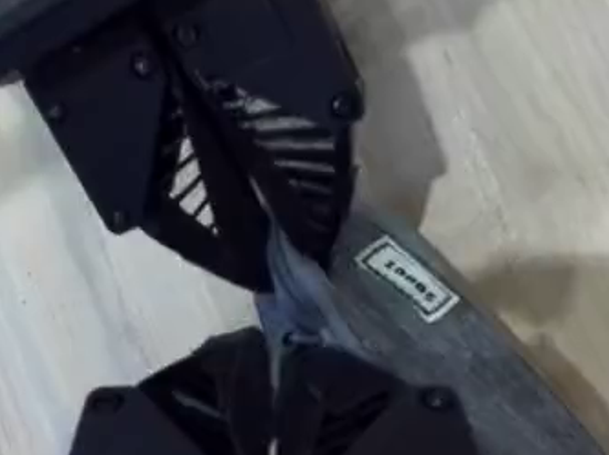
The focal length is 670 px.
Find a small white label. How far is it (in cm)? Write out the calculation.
Position in the image: (383, 256)
Edge pixels: (370, 247), (445, 311)
Span in the image = sqrt((445 - 370)^2 + (311 - 247)^2) = 99 px
Real span: about 3.6 cm
Distance = focal length * real span / span in the image = 670 * 3.6 / 99 = 24.4 cm
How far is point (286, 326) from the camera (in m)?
0.211
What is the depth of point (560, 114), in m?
0.260
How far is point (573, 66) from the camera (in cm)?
25.7
